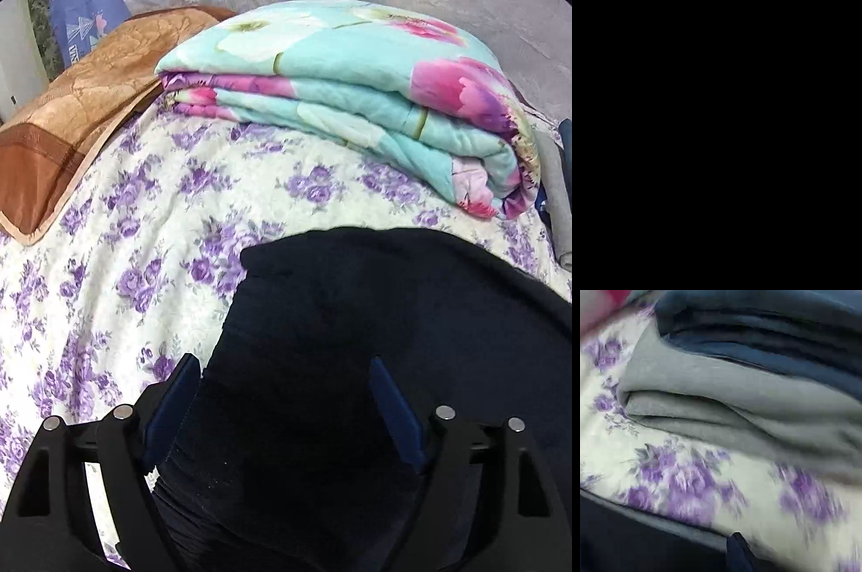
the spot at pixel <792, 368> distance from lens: 12.2 centimetres
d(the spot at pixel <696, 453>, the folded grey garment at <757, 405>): 5.4 centimetres
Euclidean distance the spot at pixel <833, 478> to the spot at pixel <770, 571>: 9.3 centimetres
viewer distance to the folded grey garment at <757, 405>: 12.5 centimetres
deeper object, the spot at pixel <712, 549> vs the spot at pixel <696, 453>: The spot at pixel <696, 453>
